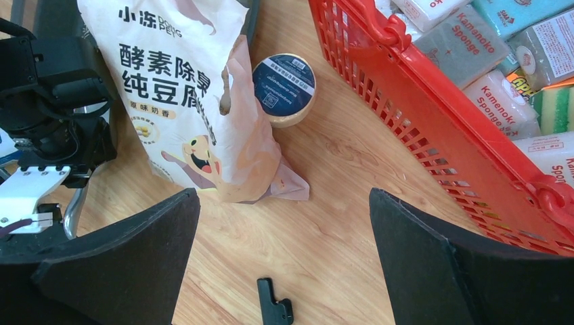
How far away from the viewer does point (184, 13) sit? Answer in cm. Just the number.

23.4

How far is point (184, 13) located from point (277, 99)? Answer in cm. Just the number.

20.5

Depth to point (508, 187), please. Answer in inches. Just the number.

9.1

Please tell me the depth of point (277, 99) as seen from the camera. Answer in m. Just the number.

0.423

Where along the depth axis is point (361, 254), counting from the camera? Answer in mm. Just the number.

418

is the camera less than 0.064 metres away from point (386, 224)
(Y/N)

N

